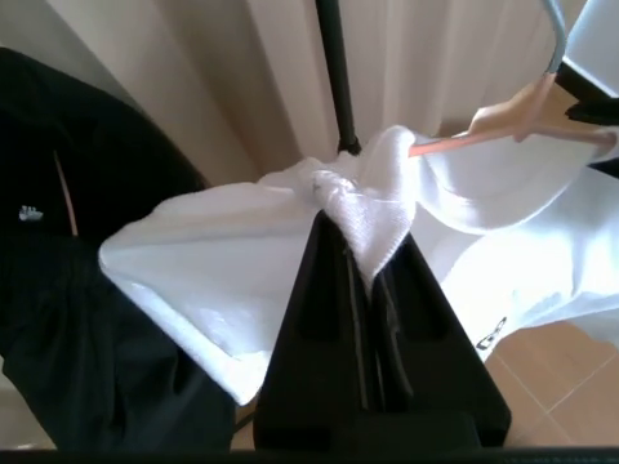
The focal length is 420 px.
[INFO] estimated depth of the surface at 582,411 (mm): 1041
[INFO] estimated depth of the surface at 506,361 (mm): 1145
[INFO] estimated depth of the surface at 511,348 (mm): 1155
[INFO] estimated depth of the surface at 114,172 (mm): 457
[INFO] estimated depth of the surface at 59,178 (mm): 407
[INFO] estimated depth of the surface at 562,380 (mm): 1085
